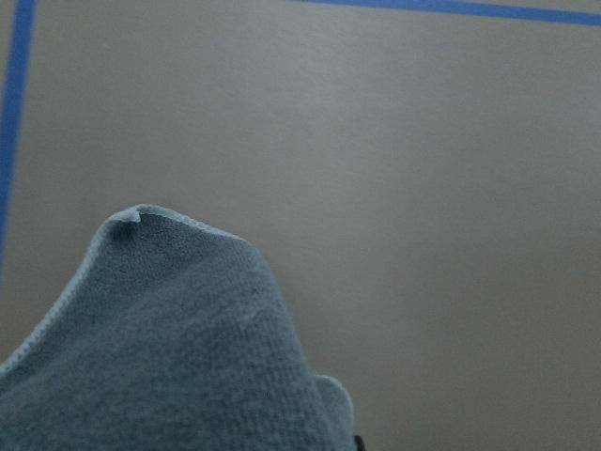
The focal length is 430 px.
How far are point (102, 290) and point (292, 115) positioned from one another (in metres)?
0.14

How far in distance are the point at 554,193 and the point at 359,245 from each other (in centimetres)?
13.1

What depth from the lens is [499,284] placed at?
0.25 m

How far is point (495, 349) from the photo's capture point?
237 millimetres

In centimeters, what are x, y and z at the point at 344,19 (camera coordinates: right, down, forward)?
(2.7, -12.8, 27.2)

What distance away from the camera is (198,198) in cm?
22.9

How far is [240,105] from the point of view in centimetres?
24.6

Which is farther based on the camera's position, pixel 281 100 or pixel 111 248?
pixel 281 100

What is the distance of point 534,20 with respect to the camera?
298 mm

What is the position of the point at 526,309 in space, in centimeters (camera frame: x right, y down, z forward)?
(12.7, 4.8, 24.6)

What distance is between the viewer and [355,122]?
25.6 cm

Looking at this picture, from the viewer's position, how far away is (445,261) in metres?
0.24

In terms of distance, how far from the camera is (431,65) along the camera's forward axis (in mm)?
275

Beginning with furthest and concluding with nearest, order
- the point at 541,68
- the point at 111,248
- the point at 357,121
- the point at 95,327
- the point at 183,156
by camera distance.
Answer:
the point at 541,68, the point at 357,121, the point at 183,156, the point at 111,248, the point at 95,327

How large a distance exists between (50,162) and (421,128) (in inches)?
8.12

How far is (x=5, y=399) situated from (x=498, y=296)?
236mm

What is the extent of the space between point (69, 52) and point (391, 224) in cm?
20.1

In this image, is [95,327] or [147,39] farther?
[147,39]

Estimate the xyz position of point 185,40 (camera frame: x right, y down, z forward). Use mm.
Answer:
(-67, -106, 250)

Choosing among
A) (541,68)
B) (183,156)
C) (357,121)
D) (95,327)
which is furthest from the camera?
(541,68)

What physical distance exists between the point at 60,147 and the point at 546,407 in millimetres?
292

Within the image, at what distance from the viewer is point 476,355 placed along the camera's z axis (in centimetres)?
23.5
